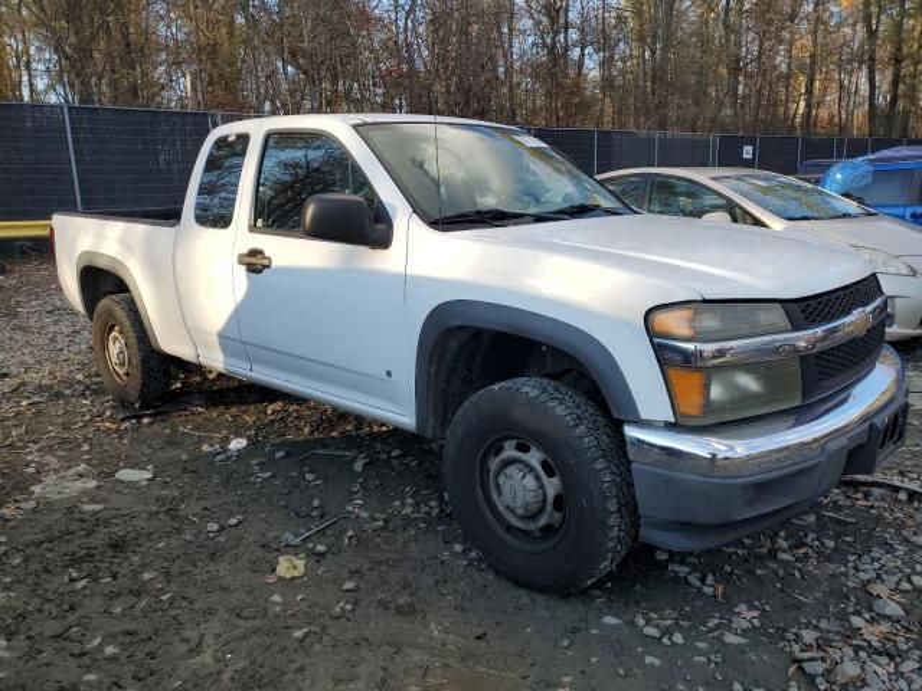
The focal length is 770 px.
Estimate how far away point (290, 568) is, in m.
3.211
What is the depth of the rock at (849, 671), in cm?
247.7
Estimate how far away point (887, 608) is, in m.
2.826
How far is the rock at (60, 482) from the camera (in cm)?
408.2
